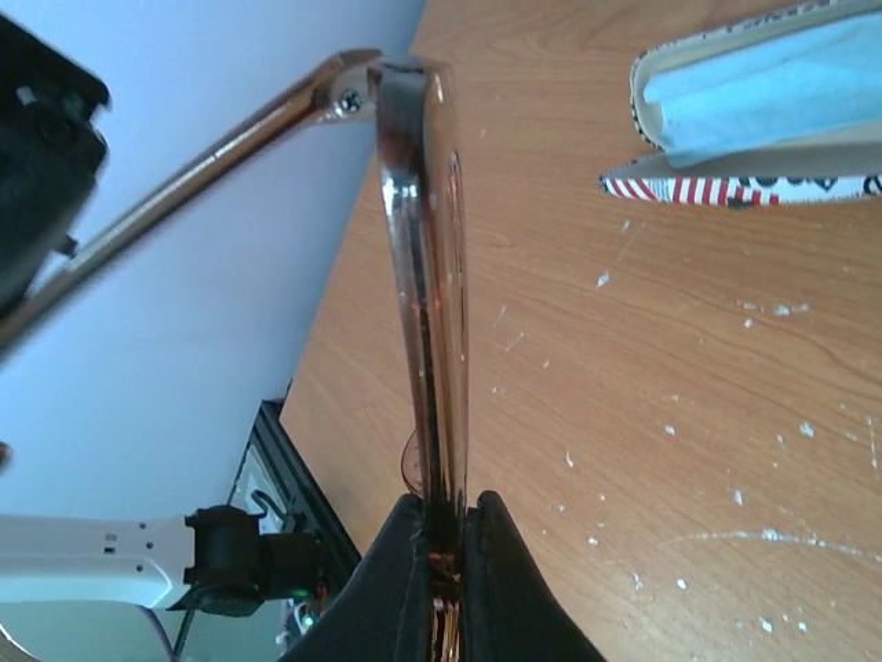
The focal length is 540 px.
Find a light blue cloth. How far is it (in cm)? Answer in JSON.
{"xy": [809, 82], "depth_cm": 25.9}
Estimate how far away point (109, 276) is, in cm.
65.1
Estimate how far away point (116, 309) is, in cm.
66.6
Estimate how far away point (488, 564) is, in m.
0.065
